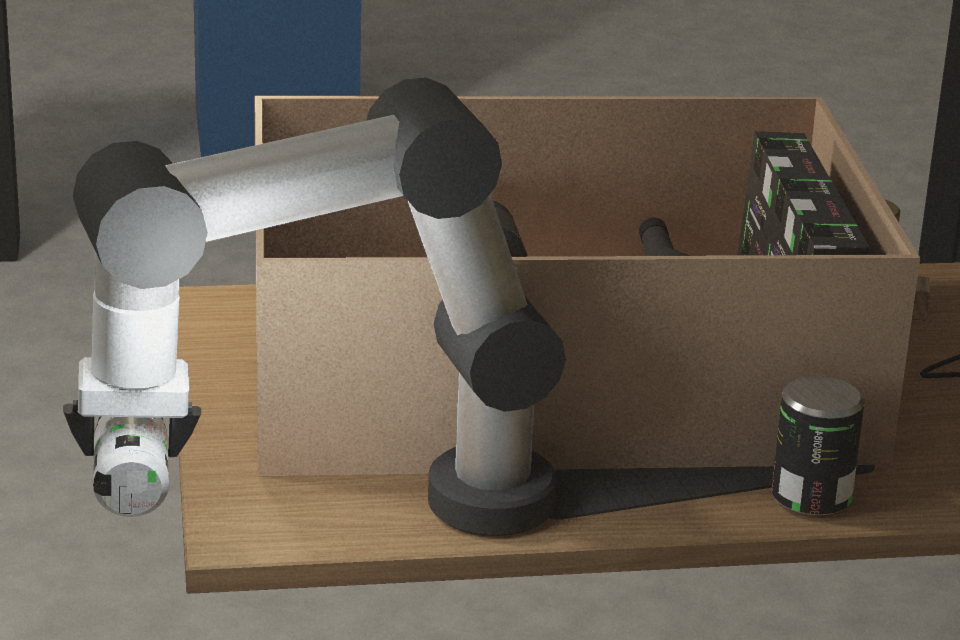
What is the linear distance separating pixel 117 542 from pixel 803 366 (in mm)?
1463

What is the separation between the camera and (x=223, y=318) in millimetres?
2374

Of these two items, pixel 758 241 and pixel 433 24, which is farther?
pixel 433 24

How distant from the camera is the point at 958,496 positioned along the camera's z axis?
210.4cm

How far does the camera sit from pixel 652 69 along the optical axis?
5.094 metres

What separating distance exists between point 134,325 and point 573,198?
0.732 m

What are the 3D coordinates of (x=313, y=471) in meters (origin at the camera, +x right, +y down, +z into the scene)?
(-0.154, 0.140, 2.093)

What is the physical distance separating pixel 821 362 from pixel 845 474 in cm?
11.2

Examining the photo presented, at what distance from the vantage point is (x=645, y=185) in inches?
95.48

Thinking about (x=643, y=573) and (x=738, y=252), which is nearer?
(x=738, y=252)

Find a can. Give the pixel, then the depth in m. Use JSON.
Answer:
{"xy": [817, 446], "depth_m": 2.020}

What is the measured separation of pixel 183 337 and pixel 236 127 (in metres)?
2.224

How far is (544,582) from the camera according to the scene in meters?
3.214

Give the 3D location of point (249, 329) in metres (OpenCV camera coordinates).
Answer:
(-0.240, 0.010, 2.354)

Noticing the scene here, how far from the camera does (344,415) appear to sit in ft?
6.790

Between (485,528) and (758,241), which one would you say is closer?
(485,528)

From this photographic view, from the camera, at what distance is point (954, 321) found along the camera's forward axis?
2.431m

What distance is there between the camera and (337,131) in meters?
1.835
